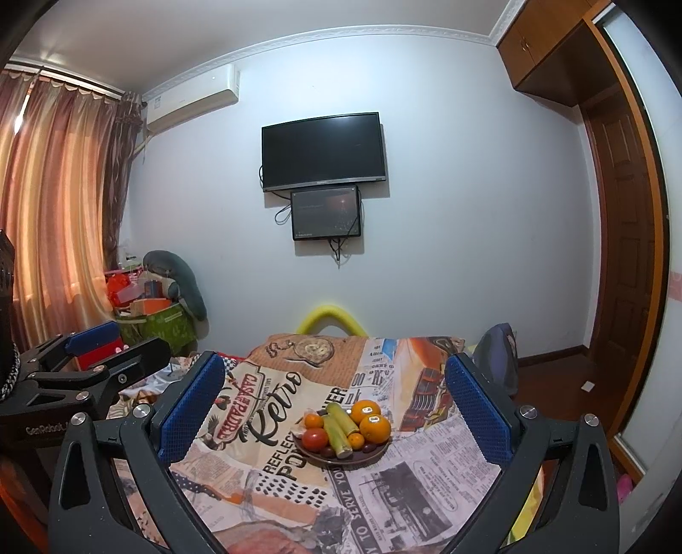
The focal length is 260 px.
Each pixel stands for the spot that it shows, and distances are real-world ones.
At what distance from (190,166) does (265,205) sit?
71.0 centimetres

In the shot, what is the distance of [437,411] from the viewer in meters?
0.515

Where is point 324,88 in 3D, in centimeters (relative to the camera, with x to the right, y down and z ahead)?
(-5.8, -124.8, 136.2)

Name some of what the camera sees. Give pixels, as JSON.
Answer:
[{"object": "curtains", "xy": [56, 205]}]

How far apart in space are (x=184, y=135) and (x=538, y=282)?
273.8cm

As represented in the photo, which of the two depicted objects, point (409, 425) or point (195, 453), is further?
point (409, 425)

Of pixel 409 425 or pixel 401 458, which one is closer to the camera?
pixel 401 458

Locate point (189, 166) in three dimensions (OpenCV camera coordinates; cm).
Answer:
(-103.4, -83.5, 157.1)

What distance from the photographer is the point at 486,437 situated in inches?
2.97

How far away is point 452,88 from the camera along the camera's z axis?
124.2cm

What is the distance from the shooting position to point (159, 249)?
1692 millimetres

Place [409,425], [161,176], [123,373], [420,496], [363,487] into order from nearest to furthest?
1. [123,373]
2. [420,496]
3. [363,487]
4. [409,425]
5. [161,176]

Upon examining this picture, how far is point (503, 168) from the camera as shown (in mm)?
1296

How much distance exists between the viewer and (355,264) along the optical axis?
1531 mm

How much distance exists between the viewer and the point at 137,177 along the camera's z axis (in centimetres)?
164.3

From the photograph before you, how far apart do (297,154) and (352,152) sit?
32.1 centimetres

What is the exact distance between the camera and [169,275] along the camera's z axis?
152.0 cm

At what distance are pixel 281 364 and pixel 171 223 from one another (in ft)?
5.067
